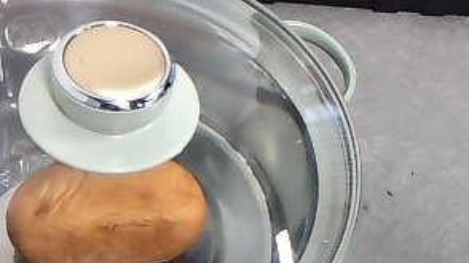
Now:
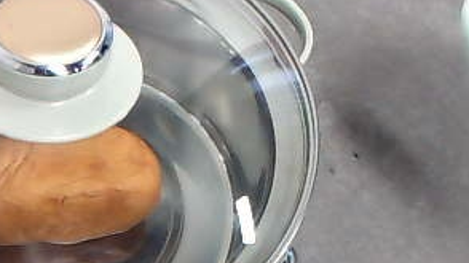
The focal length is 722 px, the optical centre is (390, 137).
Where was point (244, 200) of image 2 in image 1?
[283, 234]
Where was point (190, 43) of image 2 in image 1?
[241, 82]
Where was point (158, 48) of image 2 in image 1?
[210, 86]
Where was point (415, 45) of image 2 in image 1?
[450, 87]
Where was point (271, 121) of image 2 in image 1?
[315, 160]
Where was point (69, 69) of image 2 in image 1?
[133, 104]
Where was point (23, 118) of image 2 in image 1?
[86, 149]
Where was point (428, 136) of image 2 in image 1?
[460, 177]
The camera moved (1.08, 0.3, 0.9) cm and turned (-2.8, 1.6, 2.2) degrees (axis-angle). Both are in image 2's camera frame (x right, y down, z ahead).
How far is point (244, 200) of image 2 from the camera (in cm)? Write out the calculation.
Match in image 1: (283, 234)
Lens distortion: small
Without the rotation = (283, 234) rotated by (2.8, -1.6, -2.2) degrees = (266, 203)
Parallax in x = 266 - 244 = 22 px
Pixels from centre = 266 - 390 = -124 px
Depth = (focal length * move right - pixels from centre * move ahead) / parallax = (722 * 1.08 - (-124) * 0.9) / 22 = (779.76 - (-111.6)) / 22 = 891.36 / 22 = 40.5 cm
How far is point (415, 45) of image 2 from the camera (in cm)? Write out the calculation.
Match in image 1: (450, 87)
Lens distortion: small
Without the rotation = (450, 87) rotated by (2.8, -1.6, -2.2) degrees = (427, 50)
Parallax in x = 427 - 415 = 12 px
Pixels from centre = 427 - 390 = 37 px
Depth = (focal length * move right - pixels from centre * move ahead) / parallax = (722 * 1.08 - 37 * 0.9) / 12 = (779.76 - 33.3) / 12 = 746.46 / 12 = 62.2 cm
